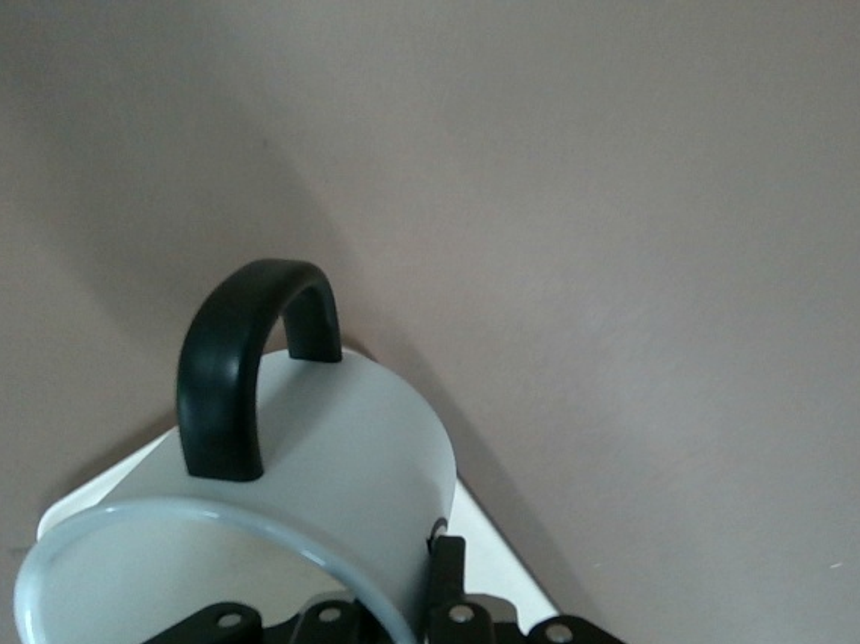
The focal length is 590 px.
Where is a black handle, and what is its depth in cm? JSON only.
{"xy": [233, 324], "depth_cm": 11.0}
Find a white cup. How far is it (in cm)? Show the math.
Location: (351, 498)
Edge pixels: (85, 510), (425, 542)
Span in pixels = sqrt((425 - 85)^2 + (542 - 510)^2) = 342 px
Actual span: about 7.0 cm
Distance = focal length * actual span / span in pixels = 590 * 7.0 / 342 = 12.1 cm
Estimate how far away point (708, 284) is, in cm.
30.2
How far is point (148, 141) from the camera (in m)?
0.259
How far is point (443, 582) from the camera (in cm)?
13.5
